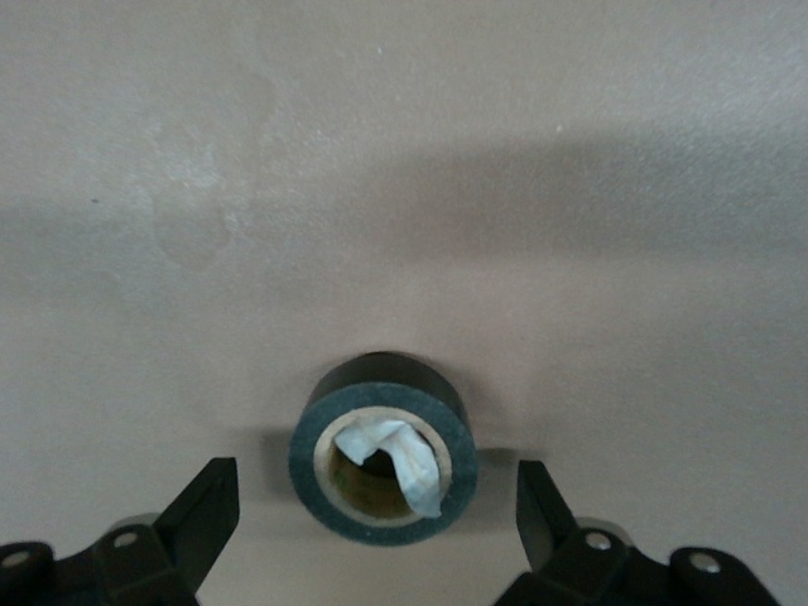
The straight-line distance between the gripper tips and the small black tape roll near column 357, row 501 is 2.7 cm.
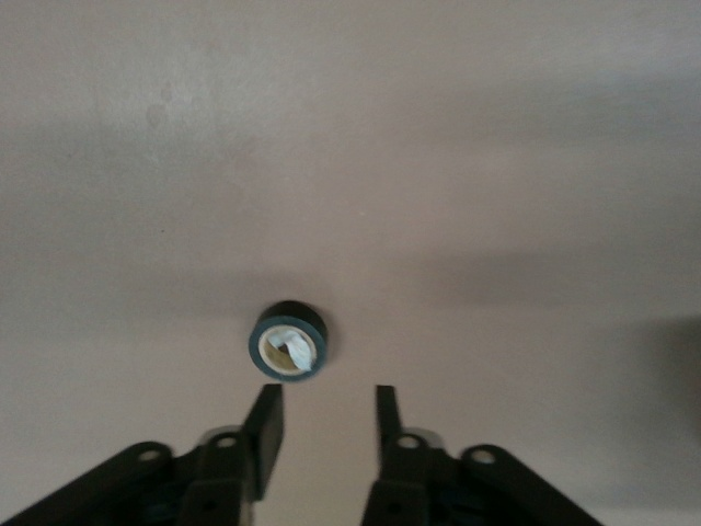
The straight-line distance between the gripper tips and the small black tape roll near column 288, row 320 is 11.2 cm.
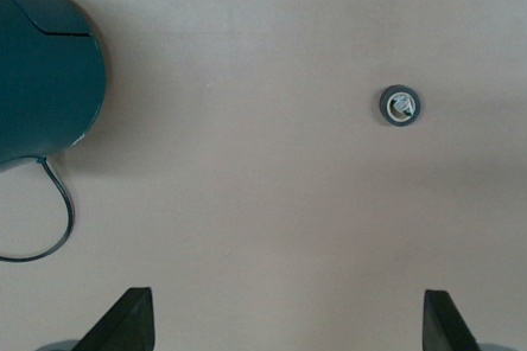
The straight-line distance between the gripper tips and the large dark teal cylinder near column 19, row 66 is 42.5 cm.
